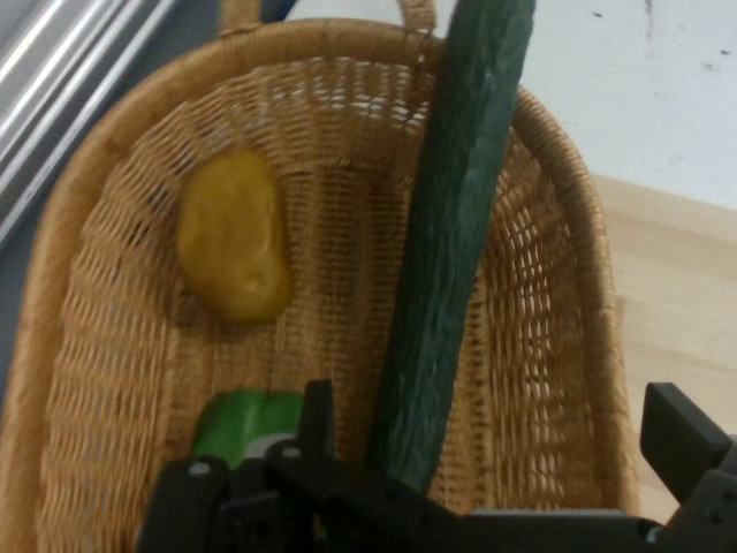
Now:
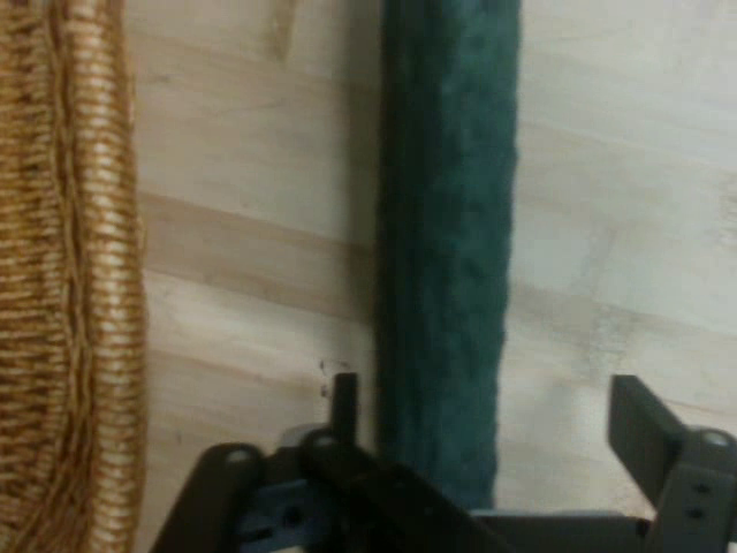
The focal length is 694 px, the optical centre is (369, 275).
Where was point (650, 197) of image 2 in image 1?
out of view
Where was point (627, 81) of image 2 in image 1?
out of view
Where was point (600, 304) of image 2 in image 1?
out of view
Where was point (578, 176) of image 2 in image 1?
out of view
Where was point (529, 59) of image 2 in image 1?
out of view
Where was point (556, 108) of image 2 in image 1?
out of view
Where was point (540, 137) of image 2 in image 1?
out of view
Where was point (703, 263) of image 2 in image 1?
out of view
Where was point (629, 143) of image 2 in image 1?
out of view
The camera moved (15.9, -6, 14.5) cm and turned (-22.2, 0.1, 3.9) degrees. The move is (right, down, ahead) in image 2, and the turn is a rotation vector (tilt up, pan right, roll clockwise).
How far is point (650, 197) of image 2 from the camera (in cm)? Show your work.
In image 1: out of view, so can't triangulate
Depth by eye: about 21.6 cm
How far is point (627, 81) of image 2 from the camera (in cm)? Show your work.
In image 1: out of view, so can't triangulate
Depth by eye: about 21.3 cm
